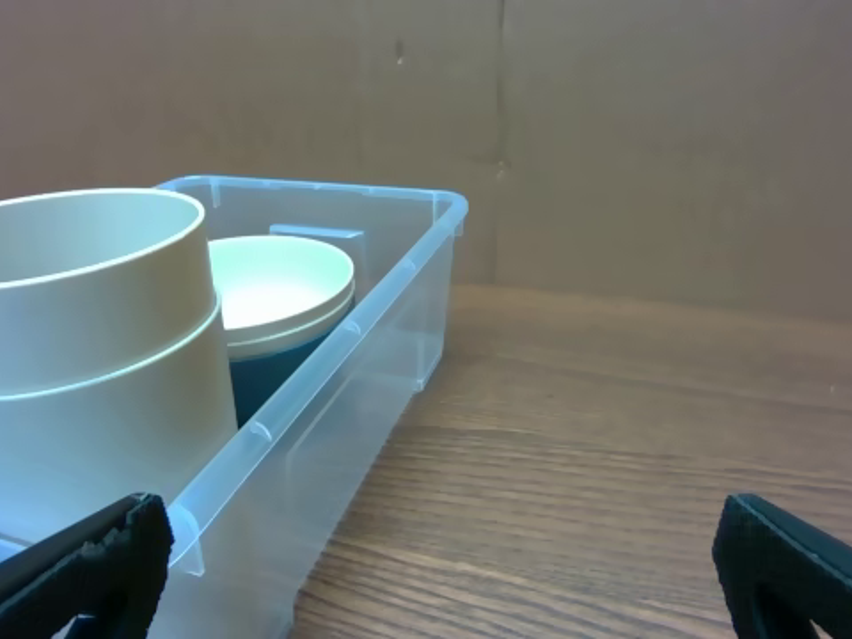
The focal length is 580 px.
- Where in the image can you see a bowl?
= 284,286
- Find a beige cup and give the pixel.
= 70,347
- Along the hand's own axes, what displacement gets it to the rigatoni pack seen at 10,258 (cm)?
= Not in view
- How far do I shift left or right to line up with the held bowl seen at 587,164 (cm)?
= Held bowl not visible
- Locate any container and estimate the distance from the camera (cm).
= 361,338, 26.6cm
